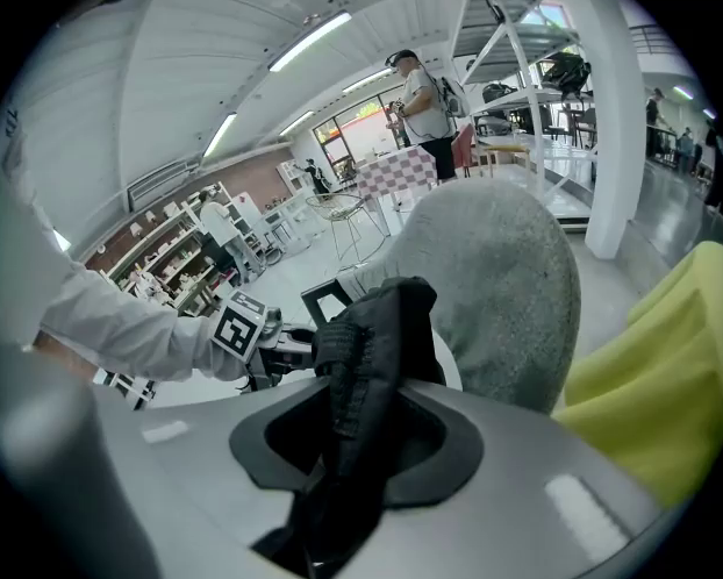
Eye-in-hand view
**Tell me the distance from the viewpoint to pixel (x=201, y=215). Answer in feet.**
6.4ft.

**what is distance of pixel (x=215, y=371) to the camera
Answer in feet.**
0.8ft.

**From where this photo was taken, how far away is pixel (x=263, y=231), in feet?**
11.1ft.

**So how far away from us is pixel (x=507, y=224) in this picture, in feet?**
0.4ft.

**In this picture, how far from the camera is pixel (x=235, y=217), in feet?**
10.3ft.

